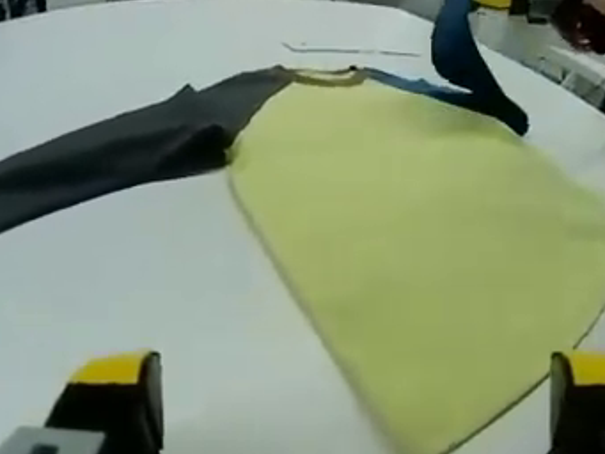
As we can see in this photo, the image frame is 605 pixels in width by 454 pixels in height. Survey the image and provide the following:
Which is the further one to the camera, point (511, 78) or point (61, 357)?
point (511, 78)

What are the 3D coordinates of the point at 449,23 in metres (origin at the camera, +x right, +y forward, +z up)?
(0.170, 0.371, 0.241)

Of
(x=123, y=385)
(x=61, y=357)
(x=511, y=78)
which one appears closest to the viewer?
(x=123, y=385)

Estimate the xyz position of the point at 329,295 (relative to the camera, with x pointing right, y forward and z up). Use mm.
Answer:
(14, 204, -38)

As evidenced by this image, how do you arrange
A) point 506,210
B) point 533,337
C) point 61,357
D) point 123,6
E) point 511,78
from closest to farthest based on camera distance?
point 61,357 < point 533,337 < point 506,210 < point 511,78 < point 123,6

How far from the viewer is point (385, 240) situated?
9.59 inches

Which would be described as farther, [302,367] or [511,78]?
[511,78]

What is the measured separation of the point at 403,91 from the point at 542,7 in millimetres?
216

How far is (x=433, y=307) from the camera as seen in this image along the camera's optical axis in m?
0.204

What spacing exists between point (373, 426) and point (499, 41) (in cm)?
490.0

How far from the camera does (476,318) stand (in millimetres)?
199

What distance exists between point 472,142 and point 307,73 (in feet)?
0.743

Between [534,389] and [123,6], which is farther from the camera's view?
[123,6]

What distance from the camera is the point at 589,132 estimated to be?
0.516 metres

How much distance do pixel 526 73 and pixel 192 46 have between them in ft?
2.595

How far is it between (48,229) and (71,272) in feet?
0.158

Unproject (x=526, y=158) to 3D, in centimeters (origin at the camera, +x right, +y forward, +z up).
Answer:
(25.6, 37.1, 7.7)

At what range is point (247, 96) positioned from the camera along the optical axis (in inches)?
15.23

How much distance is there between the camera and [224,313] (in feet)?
0.623

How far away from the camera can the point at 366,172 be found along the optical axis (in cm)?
30.2

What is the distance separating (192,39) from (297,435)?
599 mm

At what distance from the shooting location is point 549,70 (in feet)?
8.004

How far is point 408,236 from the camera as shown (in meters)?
0.249
